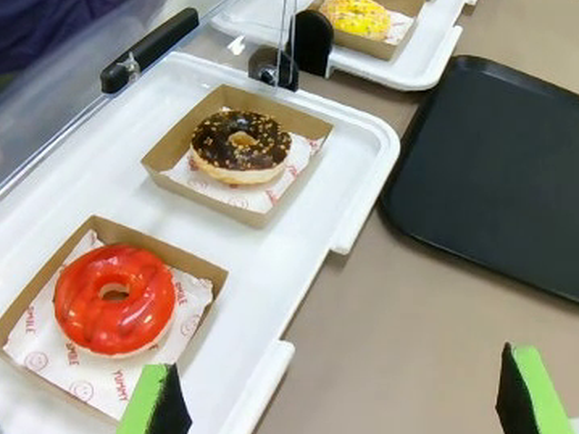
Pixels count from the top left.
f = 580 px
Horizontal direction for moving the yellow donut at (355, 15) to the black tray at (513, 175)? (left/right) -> Right
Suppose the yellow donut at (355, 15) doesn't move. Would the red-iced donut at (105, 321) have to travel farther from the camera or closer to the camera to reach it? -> Farther
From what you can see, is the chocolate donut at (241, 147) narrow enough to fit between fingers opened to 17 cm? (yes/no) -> Yes
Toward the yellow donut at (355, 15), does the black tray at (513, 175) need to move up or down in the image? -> Up
